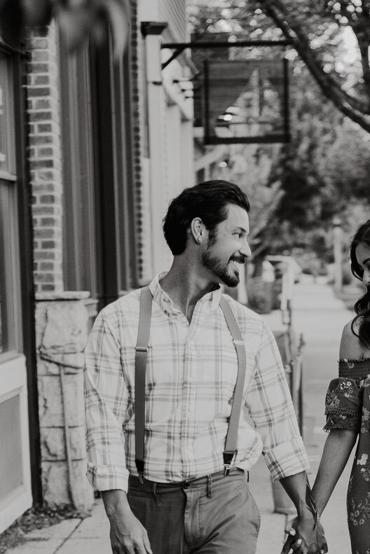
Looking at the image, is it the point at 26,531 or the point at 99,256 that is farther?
the point at 99,256

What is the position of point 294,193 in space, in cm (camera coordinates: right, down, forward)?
(381, -289, 5040)

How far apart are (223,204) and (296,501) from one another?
2.92ft

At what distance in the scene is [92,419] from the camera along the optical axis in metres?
4.04

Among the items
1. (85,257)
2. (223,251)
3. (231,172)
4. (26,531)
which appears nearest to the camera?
(223,251)

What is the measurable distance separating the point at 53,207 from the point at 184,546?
237 inches

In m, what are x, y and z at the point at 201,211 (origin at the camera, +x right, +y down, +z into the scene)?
(0.05, -0.18, 4.12)

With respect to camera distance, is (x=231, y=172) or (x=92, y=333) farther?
(x=231, y=172)

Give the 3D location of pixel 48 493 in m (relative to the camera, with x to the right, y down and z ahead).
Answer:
(-0.92, 1.46, 9.70)

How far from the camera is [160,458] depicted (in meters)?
4.07

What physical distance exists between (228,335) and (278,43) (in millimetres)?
13204

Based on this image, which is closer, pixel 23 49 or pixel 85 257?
pixel 23 49

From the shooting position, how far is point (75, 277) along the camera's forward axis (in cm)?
1104

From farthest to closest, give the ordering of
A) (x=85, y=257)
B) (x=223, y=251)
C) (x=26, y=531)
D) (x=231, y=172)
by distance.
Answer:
(x=231, y=172) → (x=85, y=257) → (x=26, y=531) → (x=223, y=251)

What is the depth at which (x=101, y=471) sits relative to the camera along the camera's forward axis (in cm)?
397

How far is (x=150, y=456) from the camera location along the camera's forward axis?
13.4 feet

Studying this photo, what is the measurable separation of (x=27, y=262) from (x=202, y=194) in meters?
5.75

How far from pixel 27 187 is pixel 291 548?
237 inches

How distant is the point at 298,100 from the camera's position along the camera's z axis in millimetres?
41522

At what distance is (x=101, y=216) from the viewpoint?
1301 centimetres

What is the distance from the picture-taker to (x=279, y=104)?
120 ft

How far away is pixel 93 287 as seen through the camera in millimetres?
12159

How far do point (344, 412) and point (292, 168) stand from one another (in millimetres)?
45030
